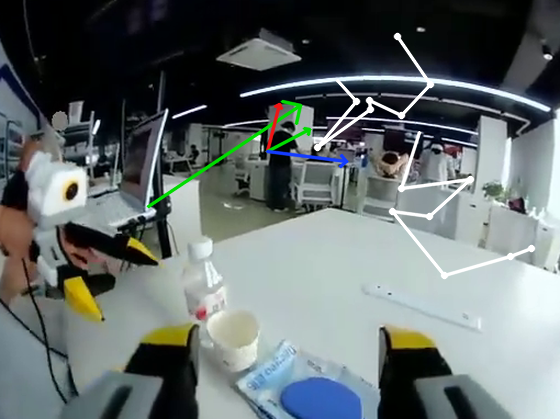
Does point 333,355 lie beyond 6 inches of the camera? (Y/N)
Y
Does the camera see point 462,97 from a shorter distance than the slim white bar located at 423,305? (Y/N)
N
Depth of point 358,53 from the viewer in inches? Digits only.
113
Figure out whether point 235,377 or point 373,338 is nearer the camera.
point 235,377
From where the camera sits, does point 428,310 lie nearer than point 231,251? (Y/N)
Y
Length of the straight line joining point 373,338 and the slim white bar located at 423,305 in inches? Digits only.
7
